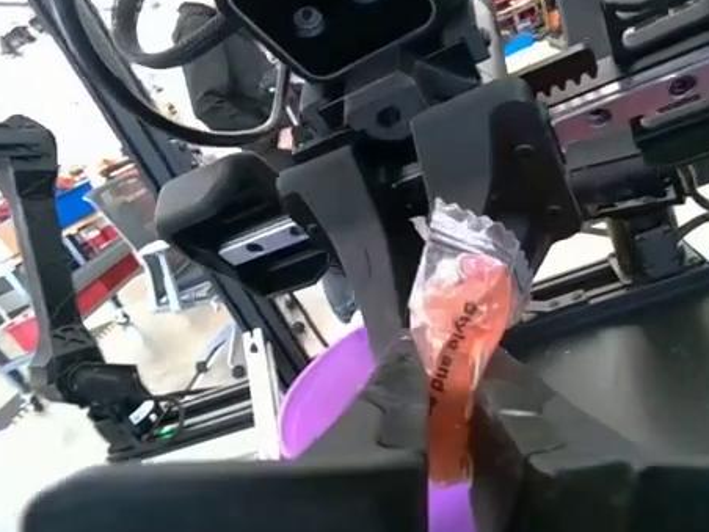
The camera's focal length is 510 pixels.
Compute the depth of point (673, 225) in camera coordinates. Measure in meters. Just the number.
0.403
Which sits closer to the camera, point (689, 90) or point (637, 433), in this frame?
point (689, 90)
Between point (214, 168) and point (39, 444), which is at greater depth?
point (39, 444)
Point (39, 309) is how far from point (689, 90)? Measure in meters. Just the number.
0.656
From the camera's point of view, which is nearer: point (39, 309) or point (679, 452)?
point (679, 452)
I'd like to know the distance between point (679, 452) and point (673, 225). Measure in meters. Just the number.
0.195
